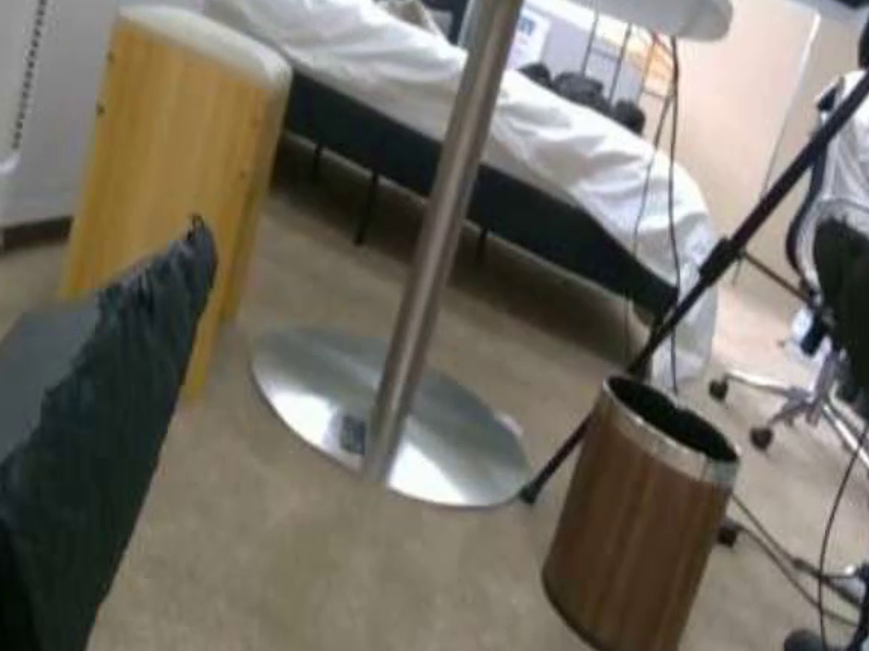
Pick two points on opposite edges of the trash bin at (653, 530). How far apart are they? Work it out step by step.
Physical size ≈ 20.1 cm
Edges: (565, 501), (710, 549)
Apparent size = √((710 - 565)² + (549 - 501)²) = 153 px
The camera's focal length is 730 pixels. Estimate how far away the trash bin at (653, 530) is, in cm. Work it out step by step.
Distance = focal length · physical size / apparent size = 730 · 20.1 / 153 = 95.9 cm
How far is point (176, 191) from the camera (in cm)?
108.4
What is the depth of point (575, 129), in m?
2.25
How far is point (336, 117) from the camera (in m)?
2.42
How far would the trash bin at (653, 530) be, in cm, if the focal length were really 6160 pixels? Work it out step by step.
Distance = focal length · physical size / apparent size = 6160 · 20.1 / 153 = 809.3 cm
